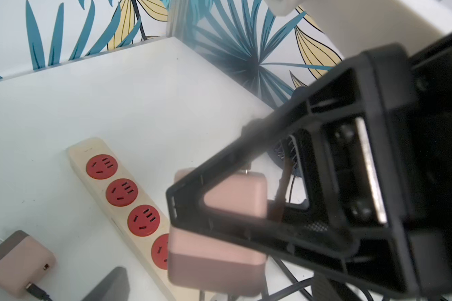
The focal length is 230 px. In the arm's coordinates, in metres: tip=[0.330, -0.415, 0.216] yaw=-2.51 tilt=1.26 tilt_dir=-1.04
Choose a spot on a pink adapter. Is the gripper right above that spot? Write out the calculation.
Pink adapter: at (211, 264)
Spot straight below the gripper: (219, 274)
Offset right in the picture: about -0.005 m
Offset up in the picture: about 0.001 m
Picture right, in the arm's axes = (cos(yaw), sin(yaw)) = (cos(-2.51), sin(-2.51)) = (-0.807, -0.590)
Picture up, in the arm's axes = (-sin(yaw), cos(yaw)) = (0.590, -0.807)
Move = offset right * picture right + offset up * picture up = -0.005 * (-0.807, -0.590) + 0.001 * (0.590, -0.807) = (0.005, 0.002) m
Target = tip + move = (0.330, -0.415) + (0.005, 0.002) = (0.335, -0.413) m
Distance to move = sqrt(0.005^2 + 0.002^2) = 0.005 m
Lined up (within 0.02 m)? 0.005 < 0.02, so yes
